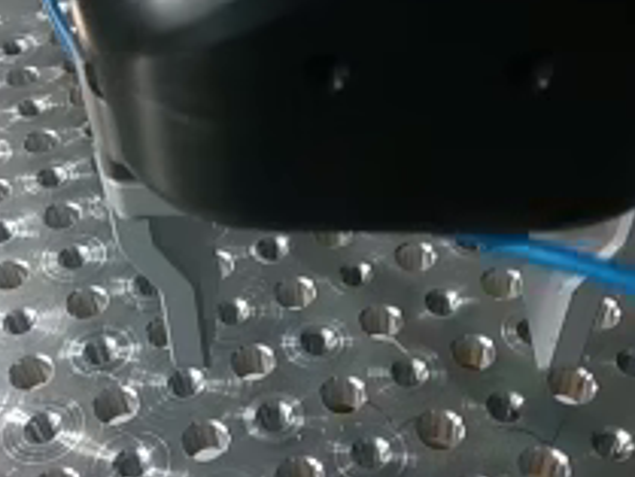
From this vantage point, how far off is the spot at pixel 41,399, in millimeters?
182
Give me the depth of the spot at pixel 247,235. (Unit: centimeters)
21.0
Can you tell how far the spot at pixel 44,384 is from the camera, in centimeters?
18.5
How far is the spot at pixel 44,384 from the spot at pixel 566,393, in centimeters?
10.4
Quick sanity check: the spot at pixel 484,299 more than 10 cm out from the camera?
yep
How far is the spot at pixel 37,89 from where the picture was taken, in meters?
0.250
